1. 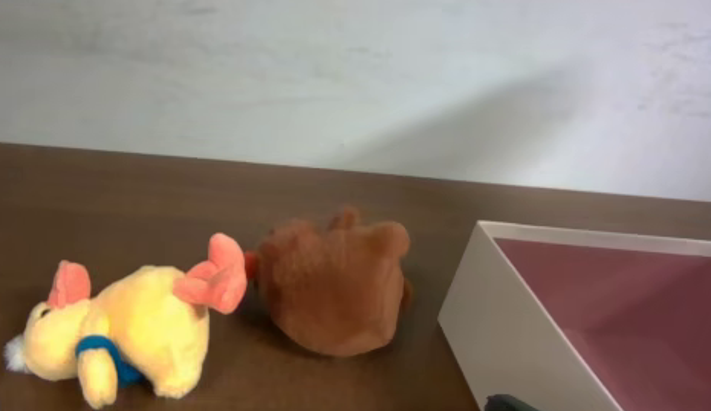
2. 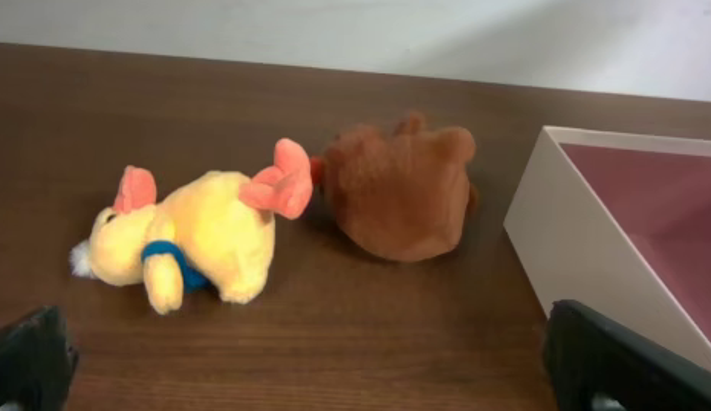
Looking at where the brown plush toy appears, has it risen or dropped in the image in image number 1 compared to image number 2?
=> Dropped
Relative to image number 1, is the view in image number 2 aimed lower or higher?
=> Lower
